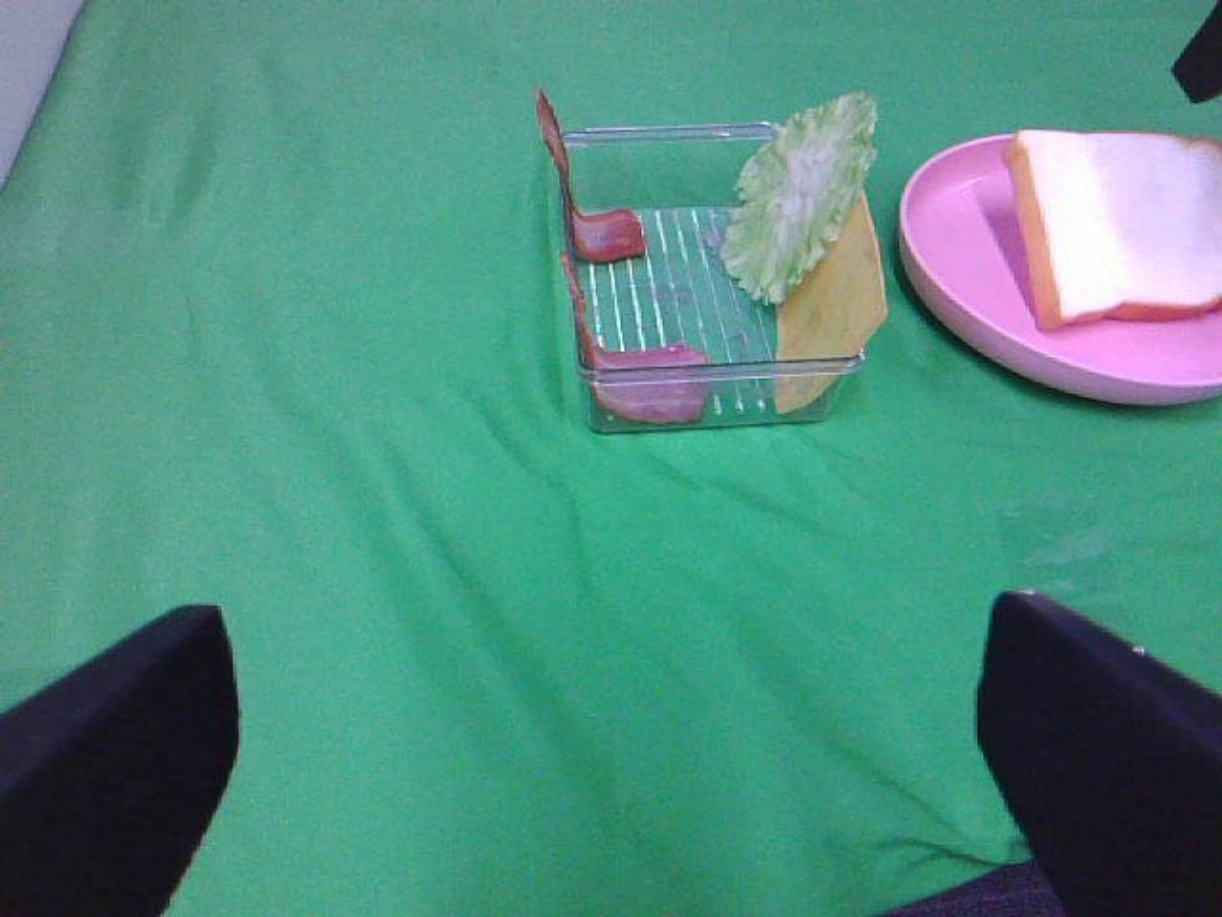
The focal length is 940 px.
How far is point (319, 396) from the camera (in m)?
0.467
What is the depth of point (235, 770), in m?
0.351
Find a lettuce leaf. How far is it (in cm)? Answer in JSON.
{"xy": [814, 193], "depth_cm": 49.1}
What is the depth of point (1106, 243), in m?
0.518
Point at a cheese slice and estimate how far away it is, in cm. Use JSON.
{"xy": [837, 325], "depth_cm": 45.0}
